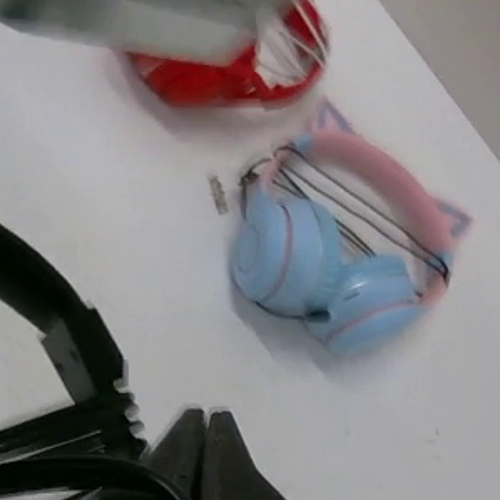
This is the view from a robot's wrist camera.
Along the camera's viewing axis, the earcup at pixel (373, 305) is 18 inches out.
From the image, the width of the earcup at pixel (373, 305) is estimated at 3 inches.
